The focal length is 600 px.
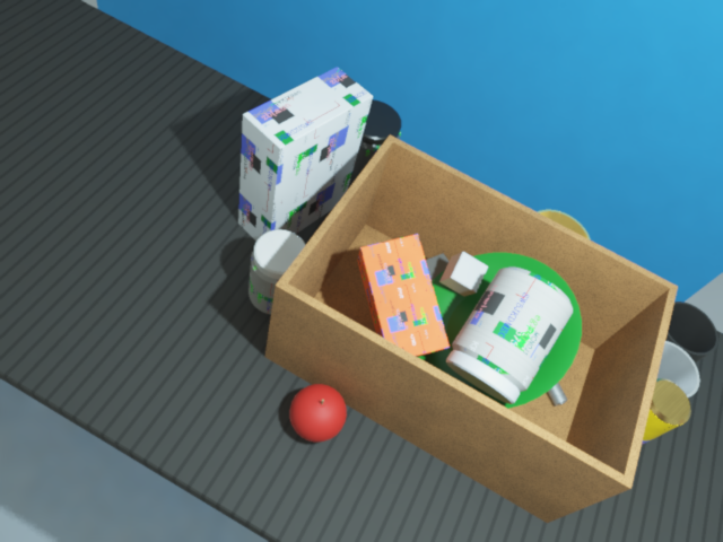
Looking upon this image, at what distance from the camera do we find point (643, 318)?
0.712 metres

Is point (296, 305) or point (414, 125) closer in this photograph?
point (296, 305)

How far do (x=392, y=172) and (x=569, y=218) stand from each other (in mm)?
259

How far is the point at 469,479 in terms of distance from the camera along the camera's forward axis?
2.280 ft

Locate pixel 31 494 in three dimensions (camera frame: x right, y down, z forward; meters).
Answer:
(-0.704, 0.475, 1.275)

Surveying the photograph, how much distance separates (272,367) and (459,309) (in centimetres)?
23.6

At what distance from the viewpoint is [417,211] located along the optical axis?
31.21 inches

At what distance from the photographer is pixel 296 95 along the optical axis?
0.690 m

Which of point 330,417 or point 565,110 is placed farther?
point 565,110

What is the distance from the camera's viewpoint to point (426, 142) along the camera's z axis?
53.10 inches

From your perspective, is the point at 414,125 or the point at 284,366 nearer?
the point at 284,366

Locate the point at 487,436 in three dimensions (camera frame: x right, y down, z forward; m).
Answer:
(0.127, 0.167, 0.603)

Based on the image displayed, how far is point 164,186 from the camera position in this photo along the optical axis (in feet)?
2.732

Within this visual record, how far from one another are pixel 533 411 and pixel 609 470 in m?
0.204

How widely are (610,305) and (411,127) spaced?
71.9cm

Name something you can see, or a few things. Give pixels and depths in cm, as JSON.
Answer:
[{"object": "jar", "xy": [510, 333], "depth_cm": 59.1}, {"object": "box", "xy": [301, 154], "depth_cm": 68.5}, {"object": "cube", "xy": [463, 273], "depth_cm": 69.2}]

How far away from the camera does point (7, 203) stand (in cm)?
77.0

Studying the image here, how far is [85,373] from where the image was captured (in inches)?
26.54
